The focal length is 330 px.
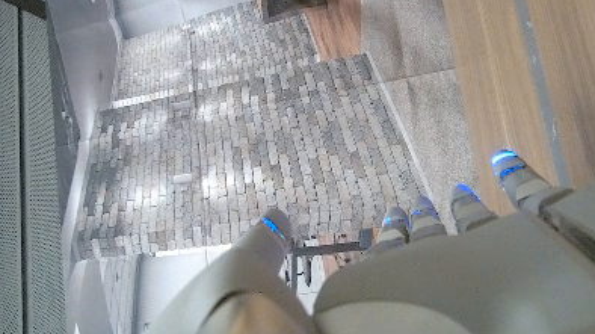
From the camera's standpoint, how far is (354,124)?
1.864ft

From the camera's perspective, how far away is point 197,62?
0.679 metres

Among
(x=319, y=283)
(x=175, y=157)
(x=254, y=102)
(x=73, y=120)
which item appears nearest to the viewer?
(x=319, y=283)

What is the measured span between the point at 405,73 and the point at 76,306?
0.775 m

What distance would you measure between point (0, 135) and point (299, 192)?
4.562 ft

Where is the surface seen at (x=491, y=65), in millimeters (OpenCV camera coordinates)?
(197, -95, 315)

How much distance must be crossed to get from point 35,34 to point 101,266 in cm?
132.0

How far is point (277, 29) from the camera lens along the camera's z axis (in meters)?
0.616

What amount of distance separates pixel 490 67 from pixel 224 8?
1.661 ft

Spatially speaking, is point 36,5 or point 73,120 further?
point 36,5

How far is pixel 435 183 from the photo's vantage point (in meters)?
0.516

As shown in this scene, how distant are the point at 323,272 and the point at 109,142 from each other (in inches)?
19.89

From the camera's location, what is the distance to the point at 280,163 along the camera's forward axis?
2.016ft

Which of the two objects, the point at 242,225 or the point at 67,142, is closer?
the point at 242,225

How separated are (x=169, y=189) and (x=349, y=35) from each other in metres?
0.436

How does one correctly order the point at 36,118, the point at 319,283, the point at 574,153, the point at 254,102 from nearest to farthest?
the point at 574,153 → the point at 319,283 → the point at 254,102 → the point at 36,118

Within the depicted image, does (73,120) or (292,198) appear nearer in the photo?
(292,198)

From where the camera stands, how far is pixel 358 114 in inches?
22.24

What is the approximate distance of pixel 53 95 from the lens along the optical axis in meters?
0.796

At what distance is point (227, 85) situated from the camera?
65.4 centimetres

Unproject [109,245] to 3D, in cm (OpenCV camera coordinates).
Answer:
(-37.2, 14.3, 73.2)

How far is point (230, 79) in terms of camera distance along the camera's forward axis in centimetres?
65.2

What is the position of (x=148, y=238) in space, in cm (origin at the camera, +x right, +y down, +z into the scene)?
(-28.6, 12.6, 70.3)
